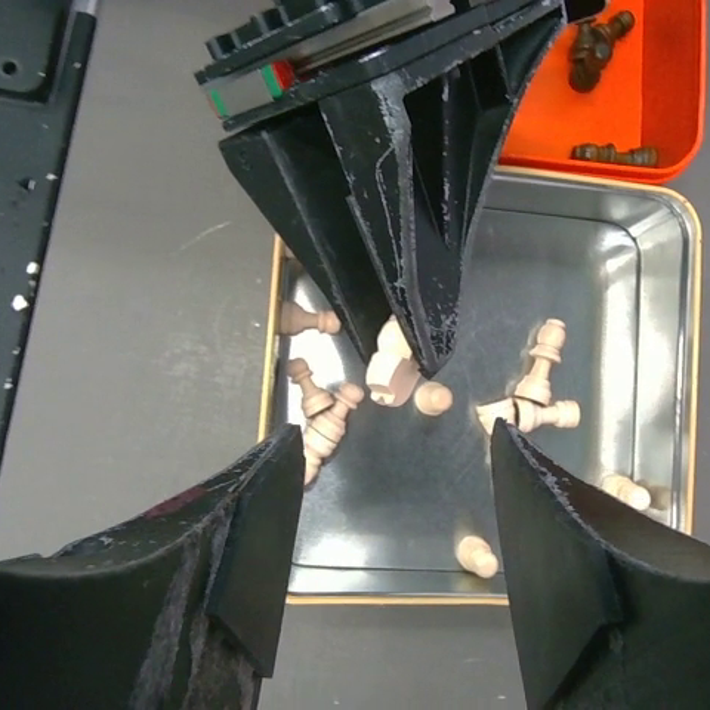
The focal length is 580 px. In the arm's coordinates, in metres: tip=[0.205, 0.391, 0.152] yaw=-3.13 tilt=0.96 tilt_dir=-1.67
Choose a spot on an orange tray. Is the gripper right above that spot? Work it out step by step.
Orange tray: at (647, 99)
Spot straight below the gripper: (357, 422)
Offset right in the image ≈ 0.149 m
Offset up in the image ≈ 0.170 m
Image right, in the arm's axes = (cos(yaw), sin(yaw)) = (cos(-3.13), sin(-3.13)) = (-1.000, -0.012)
Image up, in the arm's axes = (-sin(yaw), cos(yaw)) = (0.012, -1.000)
Move = offset right × image right + offset up × image up = 0.149 × (-1.000, -0.012) + 0.170 × (0.012, -1.000) = (-0.147, -0.172) m
Goal = tip + move = (0.205, 0.391) + (-0.147, -0.172) = (0.058, 0.219) m
Distance to move = √((-0.147)² + (-0.172)²) = 0.226 m
Lined up (within 0.02 m)? 0.226 ≥ 0.02, so no
